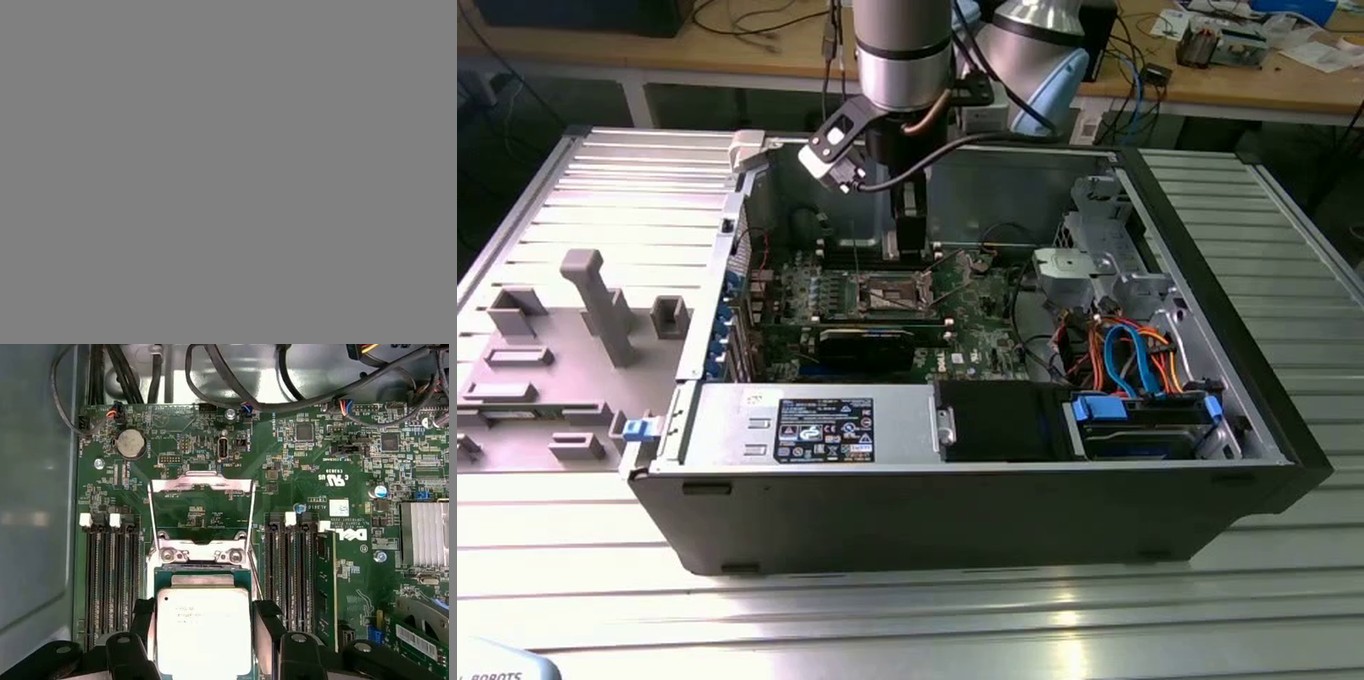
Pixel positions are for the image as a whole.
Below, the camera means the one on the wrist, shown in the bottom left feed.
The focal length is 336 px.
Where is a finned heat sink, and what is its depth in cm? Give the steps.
Location: (428, 532)
Opposite edges: (427, 502), (427, 566)
Size in pixels = 566 − 502 = 64 px
True size ≈ 4.1 cm
Depth = focal length × true size ÷ size in pixels = 336 × 4.1 ÷ 64 = 21.5 cm
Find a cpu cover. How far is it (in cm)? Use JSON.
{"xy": [202, 479], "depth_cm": 23.5}
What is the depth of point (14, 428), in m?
0.167
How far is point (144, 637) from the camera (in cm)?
11.9
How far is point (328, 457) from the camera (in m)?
0.232
